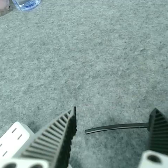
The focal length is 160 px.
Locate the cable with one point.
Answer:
[120, 128]

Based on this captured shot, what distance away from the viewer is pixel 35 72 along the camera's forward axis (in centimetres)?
26.3

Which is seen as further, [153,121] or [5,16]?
[5,16]

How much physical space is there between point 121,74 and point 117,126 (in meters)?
0.078

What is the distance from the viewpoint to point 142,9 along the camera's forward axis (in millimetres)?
299

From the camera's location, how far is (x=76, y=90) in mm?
225

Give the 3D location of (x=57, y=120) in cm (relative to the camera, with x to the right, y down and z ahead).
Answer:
(-1.7, 2.4, 10.5)

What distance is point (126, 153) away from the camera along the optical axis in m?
0.166

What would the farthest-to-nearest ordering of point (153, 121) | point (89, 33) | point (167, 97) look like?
1. point (89, 33)
2. point (167, 97)
3. point (153, 121)

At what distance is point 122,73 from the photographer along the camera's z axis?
22.5cm

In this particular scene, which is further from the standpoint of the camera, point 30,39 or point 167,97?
point 30,39

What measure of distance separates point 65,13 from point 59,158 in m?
0.324

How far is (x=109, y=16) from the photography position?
307 mm

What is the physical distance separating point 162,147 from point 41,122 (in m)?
0.163

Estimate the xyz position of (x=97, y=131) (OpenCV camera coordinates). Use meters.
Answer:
(0.016, 0.055, 0.185)

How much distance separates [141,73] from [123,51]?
0.164 ft

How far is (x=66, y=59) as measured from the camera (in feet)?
0.865

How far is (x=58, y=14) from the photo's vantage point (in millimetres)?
348
